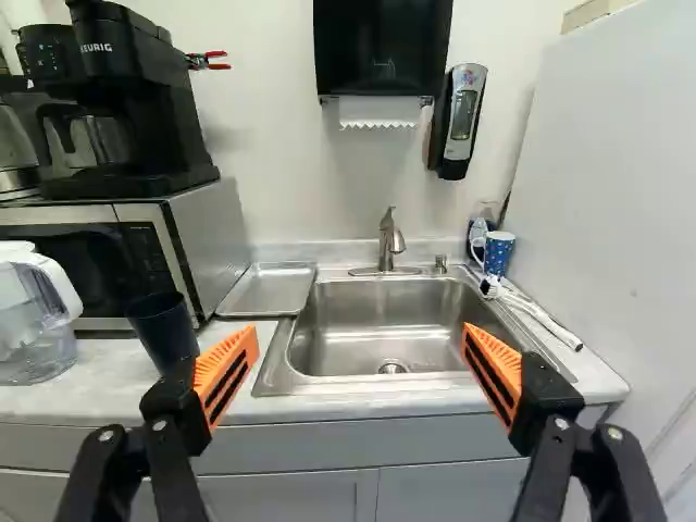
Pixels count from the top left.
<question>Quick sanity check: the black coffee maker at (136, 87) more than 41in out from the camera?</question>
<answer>no</answer>
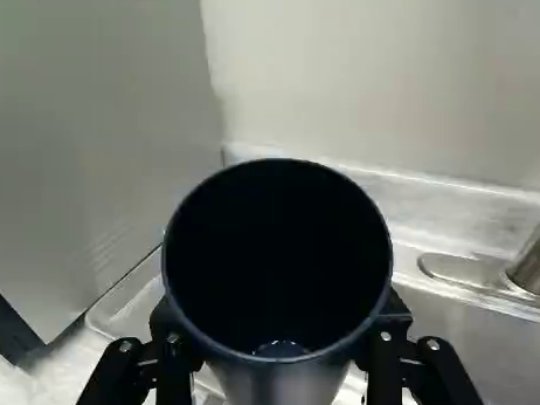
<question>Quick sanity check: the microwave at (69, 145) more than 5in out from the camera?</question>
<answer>yes</answer>
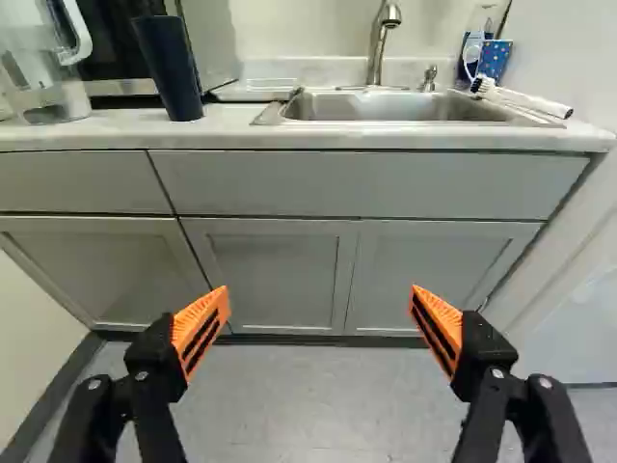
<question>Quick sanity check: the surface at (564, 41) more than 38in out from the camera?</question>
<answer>no</answer>
